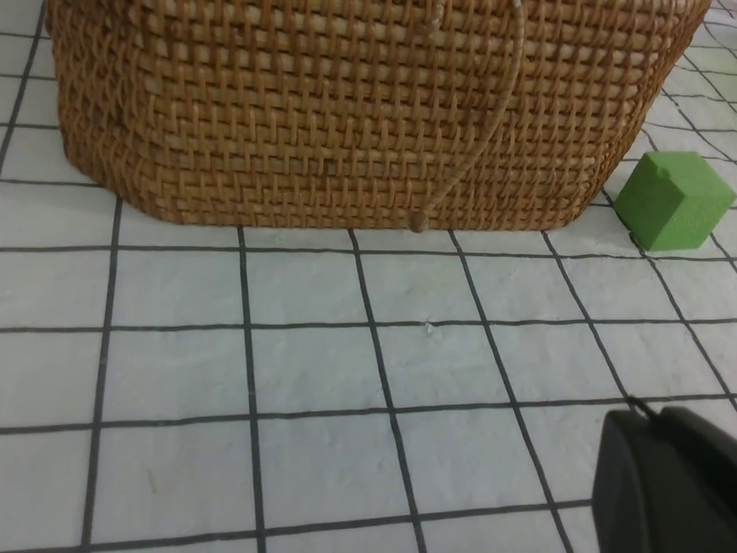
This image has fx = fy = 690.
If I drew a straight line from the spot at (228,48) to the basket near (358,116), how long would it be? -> 56 millimeters
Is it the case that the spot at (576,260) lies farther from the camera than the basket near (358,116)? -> yes
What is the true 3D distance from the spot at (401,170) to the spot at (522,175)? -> 57 millimeters
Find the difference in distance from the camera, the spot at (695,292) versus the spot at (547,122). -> 54 millimeters
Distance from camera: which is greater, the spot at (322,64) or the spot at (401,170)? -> the spot at (401,170)
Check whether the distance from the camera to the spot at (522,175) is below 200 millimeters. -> no
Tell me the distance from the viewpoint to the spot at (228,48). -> 246 millimeters
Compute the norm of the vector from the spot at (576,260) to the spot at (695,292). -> 62 millimeters
